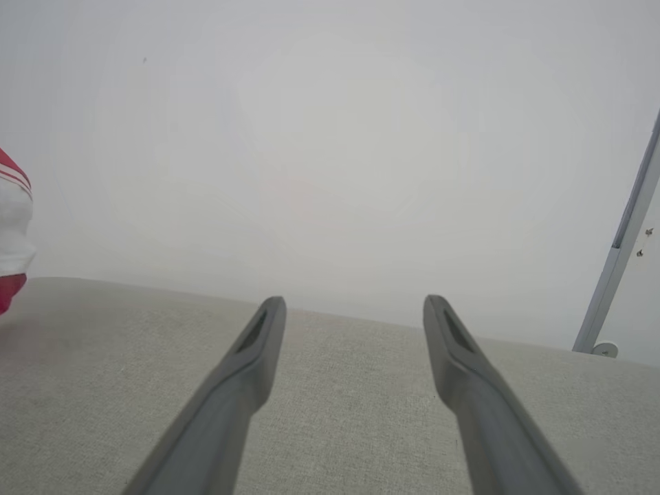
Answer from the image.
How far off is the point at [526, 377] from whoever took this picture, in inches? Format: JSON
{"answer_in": 14}
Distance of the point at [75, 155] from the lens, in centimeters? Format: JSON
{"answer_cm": 64}
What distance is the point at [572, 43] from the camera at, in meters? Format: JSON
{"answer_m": 0.43}
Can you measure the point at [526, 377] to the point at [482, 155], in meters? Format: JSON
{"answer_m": 0.31}
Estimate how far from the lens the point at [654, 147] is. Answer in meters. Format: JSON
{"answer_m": 0.46}
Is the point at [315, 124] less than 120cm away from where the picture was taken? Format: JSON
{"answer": true}
